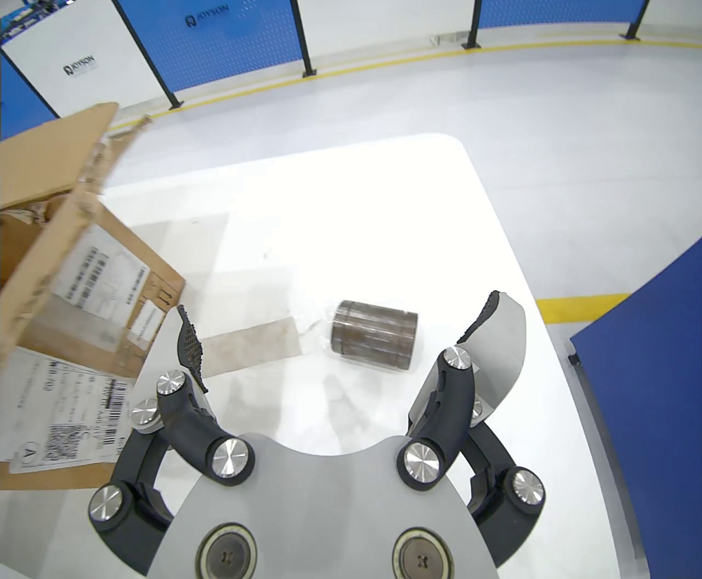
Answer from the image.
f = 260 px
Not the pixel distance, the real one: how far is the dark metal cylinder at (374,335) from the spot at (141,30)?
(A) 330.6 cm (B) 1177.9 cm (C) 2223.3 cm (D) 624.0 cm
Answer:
A
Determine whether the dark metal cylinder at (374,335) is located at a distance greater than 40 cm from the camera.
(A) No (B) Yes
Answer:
A
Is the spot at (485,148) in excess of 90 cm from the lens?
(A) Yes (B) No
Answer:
A
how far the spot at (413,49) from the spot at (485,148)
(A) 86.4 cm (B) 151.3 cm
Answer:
B
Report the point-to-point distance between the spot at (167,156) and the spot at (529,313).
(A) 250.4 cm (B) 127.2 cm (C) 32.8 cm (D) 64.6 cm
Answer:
A
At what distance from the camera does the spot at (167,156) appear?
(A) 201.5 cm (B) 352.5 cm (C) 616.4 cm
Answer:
A
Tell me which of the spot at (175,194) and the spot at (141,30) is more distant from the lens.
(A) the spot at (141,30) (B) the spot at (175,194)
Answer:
A
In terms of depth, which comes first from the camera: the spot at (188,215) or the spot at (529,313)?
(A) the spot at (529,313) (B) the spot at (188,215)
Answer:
A
